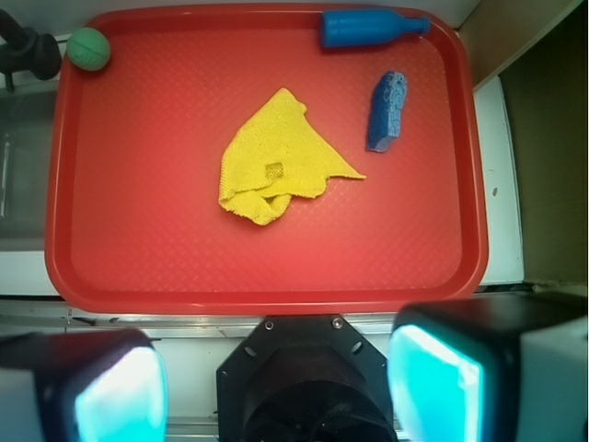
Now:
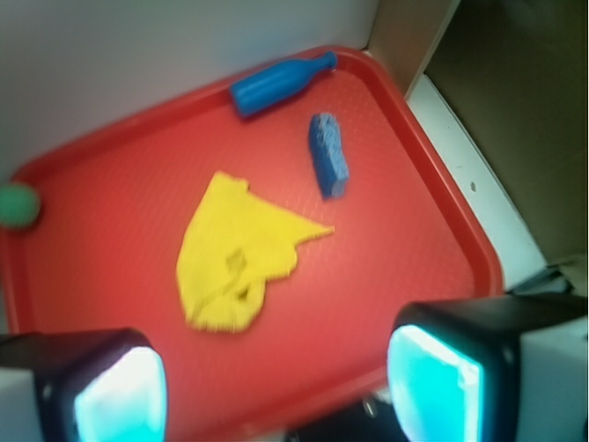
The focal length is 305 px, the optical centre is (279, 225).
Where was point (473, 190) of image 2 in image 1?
[493, 194]
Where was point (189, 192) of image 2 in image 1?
[251, 96]
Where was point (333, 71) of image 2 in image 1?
[420, 38]
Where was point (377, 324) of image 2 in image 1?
[368, 268]
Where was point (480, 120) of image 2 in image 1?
[527, 137]
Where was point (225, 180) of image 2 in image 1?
[288, 98]
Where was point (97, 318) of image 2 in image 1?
[134, 175]
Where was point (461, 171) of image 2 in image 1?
[491, 174]
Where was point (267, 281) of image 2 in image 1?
[293, 196]
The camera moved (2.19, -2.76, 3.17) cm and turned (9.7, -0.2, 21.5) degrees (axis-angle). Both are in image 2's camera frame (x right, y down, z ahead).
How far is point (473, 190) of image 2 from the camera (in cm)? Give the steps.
Match in image 1: (493, 194)
Lens distortion: too large to triangulate
Depth ≈ 27.9 cm
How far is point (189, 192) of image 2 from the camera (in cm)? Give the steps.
Match in image 1: (251, 96)
Lens distortion: small
Without the rotation = (251, 96) rotated by (-9.7, 0.2, -21.5) degrees = (220, 170)
Disparity in x = 220 − 189 = 31 px
Pixels from centre = 220 − 279 = -59 px
Depth = (focal length × move right − pixels from centre × move ahead) / disparity = (305 × 2.19 − (-59) × 3.17) / 31 = (667.95 − (-187.03)) / 31 = 854.98 / 31 = 27.6 cm
